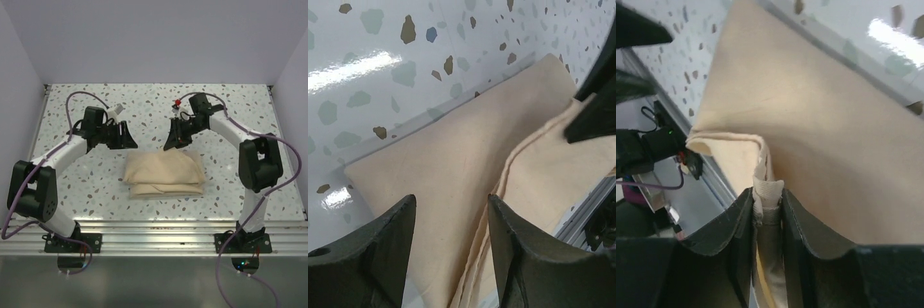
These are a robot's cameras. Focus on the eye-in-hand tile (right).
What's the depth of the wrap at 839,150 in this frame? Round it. 17 cm
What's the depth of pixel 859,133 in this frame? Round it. 17 cm
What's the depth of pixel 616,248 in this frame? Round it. 3 cm
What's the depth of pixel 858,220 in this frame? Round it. 17 cm
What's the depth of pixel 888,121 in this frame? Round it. 16 cm
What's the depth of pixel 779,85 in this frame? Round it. 20 cm
